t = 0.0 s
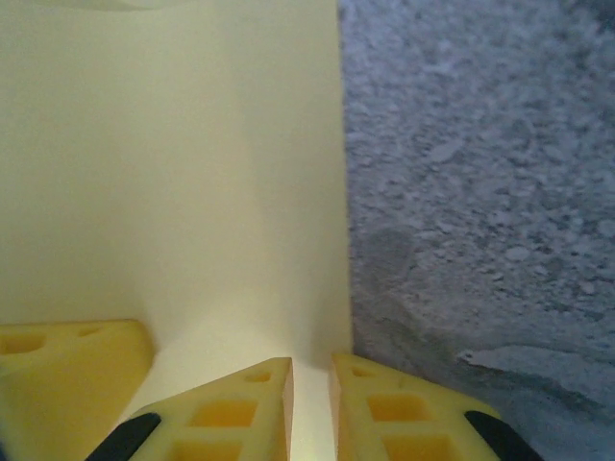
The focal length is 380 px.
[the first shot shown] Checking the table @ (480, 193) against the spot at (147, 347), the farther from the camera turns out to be the spot at (147, 347).
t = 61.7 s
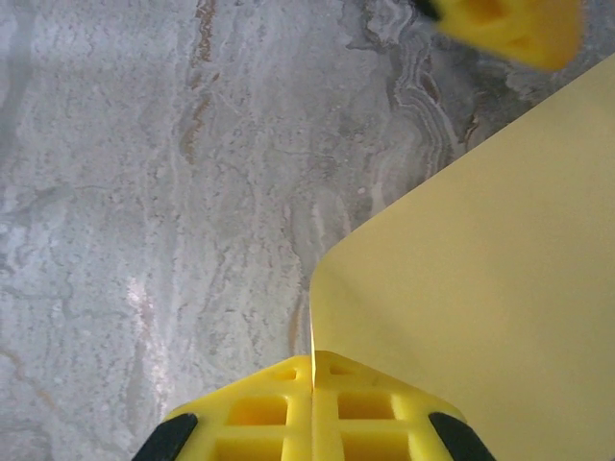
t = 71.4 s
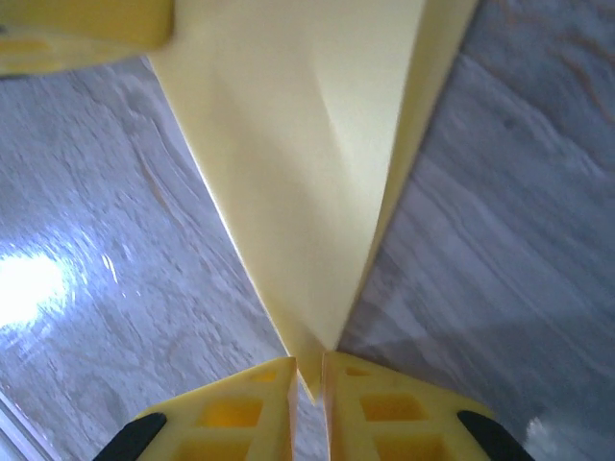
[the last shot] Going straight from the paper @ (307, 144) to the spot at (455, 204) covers 1.2 in.
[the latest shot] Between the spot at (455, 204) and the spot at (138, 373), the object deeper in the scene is the spot at (138, 373).
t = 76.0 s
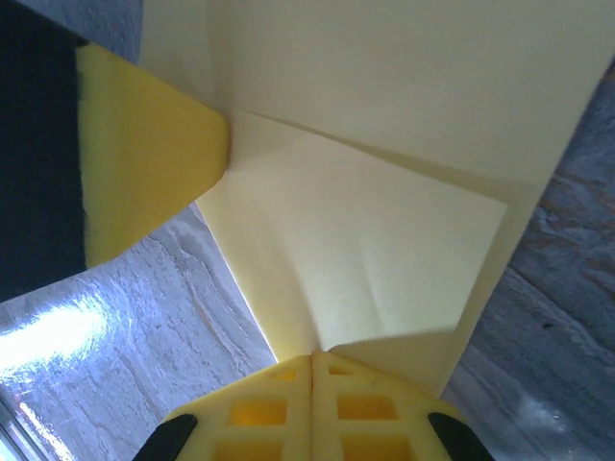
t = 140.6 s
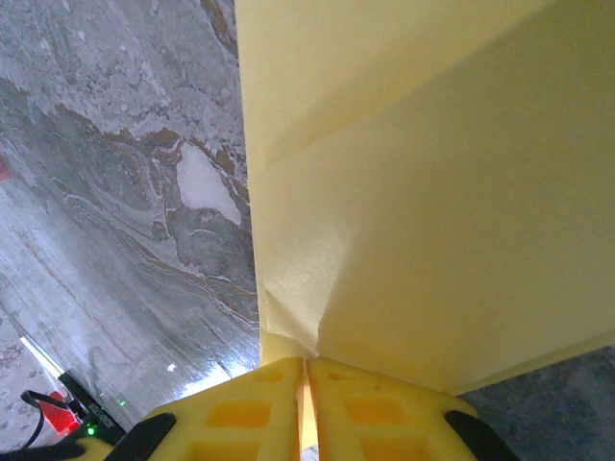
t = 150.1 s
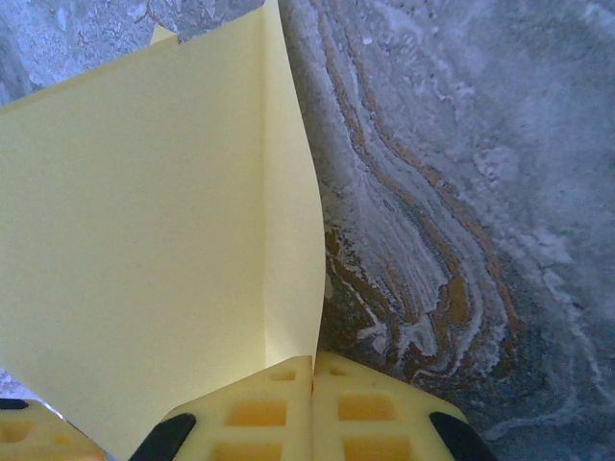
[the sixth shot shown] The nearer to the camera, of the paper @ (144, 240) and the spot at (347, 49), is the spot at (347, 49).
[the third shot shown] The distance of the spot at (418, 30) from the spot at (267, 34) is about 1.2 in.
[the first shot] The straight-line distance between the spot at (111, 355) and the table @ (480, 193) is 3.7 in.
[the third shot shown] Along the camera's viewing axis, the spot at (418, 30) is 2.5 in out.
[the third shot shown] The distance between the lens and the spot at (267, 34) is 3.0 in.
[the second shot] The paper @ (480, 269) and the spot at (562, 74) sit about 3.8 in from each other.
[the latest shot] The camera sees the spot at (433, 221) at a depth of 2.8 in.
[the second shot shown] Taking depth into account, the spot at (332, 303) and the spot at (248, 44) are 5.1 in apart.
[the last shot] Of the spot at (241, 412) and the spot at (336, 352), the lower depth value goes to the spot at (241, 412).
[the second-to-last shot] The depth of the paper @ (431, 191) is 2.0 in.
